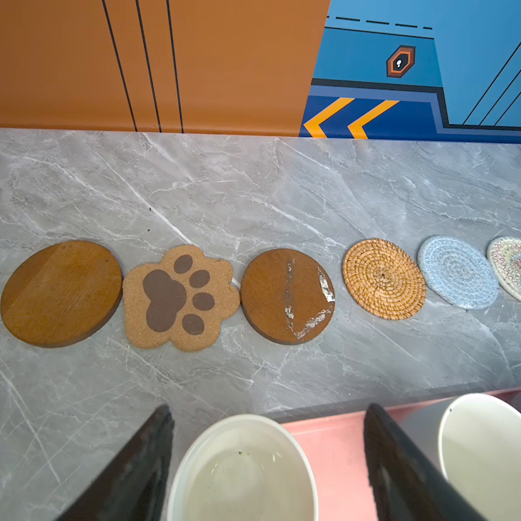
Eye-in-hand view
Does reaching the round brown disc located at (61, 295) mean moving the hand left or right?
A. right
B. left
B
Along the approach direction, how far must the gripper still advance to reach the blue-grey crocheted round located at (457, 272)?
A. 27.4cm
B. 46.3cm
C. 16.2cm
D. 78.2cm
A
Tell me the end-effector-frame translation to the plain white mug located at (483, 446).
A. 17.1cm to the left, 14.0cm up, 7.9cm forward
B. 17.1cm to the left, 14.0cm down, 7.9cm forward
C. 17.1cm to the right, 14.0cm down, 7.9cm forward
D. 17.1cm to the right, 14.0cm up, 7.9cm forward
C
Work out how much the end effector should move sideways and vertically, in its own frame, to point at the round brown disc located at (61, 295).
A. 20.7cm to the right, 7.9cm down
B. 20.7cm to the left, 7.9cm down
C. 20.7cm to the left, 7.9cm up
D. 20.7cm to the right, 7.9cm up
B
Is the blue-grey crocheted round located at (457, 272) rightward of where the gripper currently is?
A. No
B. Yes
B
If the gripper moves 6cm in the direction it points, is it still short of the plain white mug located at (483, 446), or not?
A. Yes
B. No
A
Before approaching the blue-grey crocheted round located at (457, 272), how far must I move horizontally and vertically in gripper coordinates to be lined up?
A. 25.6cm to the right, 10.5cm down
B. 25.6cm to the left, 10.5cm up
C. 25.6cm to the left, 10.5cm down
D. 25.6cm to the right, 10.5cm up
A
